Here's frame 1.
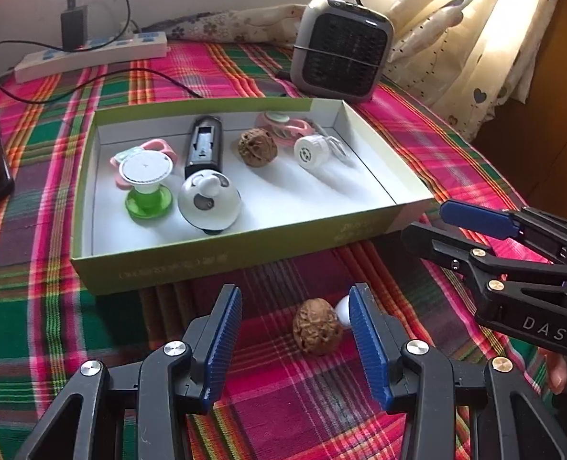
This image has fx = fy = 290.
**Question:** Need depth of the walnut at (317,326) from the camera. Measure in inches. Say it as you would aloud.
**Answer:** Five inches

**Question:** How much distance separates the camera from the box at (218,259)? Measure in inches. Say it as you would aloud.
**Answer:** Six inches

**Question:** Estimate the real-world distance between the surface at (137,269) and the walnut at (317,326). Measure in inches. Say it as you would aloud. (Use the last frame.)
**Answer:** Four inches

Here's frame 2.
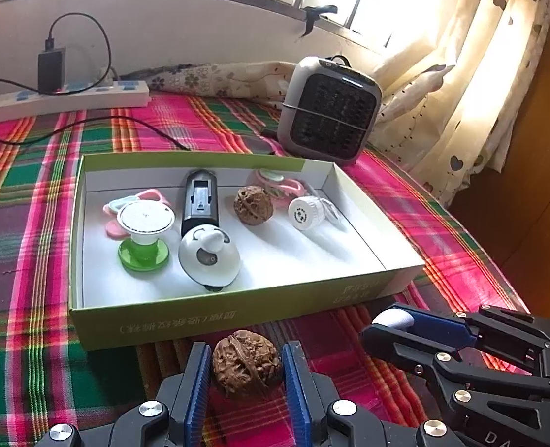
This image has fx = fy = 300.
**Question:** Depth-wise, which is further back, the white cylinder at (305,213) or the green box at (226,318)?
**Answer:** The white cylinder

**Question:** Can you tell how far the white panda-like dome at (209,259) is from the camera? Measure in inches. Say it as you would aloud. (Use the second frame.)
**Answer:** Seven inches

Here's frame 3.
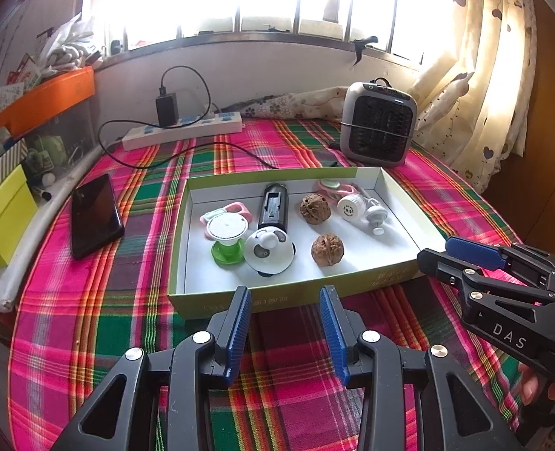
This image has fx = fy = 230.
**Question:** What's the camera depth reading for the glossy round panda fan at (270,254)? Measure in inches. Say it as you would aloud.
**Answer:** Seven inches

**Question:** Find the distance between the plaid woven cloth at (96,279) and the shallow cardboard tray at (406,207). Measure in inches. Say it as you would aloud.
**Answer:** Thirteen inches

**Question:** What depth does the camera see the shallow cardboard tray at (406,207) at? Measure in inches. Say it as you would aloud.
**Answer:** Nine inches

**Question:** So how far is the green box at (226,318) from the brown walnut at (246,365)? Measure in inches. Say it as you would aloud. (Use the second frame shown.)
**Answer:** Two inches

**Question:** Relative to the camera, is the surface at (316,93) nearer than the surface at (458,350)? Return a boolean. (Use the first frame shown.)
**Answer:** False

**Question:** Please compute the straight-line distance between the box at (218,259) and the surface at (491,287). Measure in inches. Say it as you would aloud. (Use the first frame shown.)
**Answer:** Five inches

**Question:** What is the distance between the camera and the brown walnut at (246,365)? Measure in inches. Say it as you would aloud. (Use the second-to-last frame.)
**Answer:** Four inches

